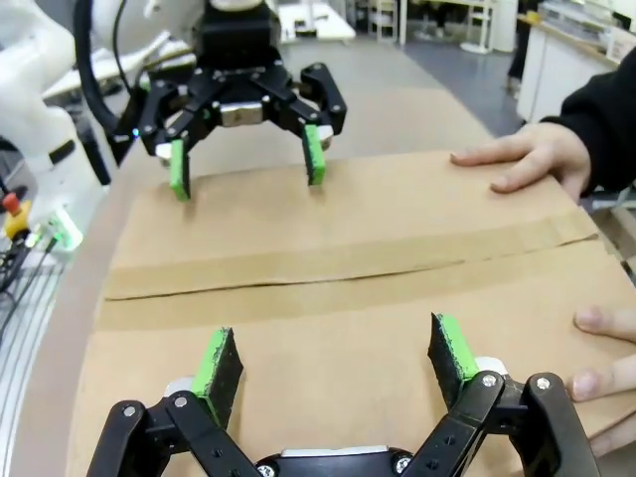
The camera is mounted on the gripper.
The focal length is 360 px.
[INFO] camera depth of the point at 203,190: 26 centimeters
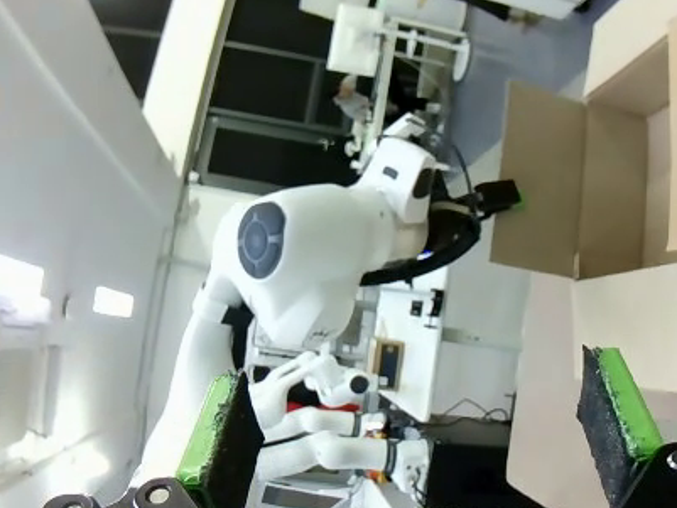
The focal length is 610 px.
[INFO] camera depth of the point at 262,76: 555 centimeters
